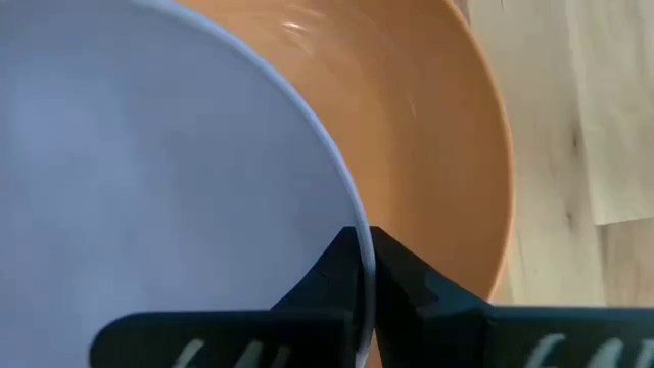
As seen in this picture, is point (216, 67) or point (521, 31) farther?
point (521, 31)

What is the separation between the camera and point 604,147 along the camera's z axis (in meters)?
0.162

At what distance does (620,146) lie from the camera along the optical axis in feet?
0.530

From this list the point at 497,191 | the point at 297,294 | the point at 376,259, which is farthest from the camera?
the point at 497,191

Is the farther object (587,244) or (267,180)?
(587,244)

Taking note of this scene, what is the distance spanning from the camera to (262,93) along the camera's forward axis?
0.100m

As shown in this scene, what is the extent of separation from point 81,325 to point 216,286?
0.189ft

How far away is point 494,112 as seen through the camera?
136 millimetres

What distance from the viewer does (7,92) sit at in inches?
4.22

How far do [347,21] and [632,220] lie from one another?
173 mm

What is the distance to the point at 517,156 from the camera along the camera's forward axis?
0.166 m

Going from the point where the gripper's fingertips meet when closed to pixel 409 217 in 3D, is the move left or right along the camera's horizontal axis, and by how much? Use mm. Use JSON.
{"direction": "right", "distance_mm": 29}

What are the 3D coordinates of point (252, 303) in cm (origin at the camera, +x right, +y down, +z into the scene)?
(-2.8, 4.3, 12.0)

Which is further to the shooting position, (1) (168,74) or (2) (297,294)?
(1) (168,74)

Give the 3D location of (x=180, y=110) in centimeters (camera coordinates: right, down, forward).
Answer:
(-5.0, -2.4, 10.8)

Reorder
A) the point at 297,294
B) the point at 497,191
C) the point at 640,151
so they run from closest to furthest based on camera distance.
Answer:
the point at 297,294 < the point at 497,191 < the point at 640,151

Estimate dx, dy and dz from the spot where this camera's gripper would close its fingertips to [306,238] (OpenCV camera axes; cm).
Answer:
(-1.9, -0.1, 0.1)

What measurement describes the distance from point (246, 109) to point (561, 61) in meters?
0.155

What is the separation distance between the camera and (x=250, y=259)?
119mm

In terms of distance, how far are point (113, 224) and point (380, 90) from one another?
13.1 cm

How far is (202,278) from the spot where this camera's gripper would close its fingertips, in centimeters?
6.3

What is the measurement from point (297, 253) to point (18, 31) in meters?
0.109

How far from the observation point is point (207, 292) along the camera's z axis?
0.409 feet

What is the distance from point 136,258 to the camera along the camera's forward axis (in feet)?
0.414

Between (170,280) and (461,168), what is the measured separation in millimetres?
132

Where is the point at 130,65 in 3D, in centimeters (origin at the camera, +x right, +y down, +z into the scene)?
(-6.4, -3.8, 10.4)

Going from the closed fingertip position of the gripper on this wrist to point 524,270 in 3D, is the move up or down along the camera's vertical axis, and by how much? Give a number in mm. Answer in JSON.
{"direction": "down", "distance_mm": 25}
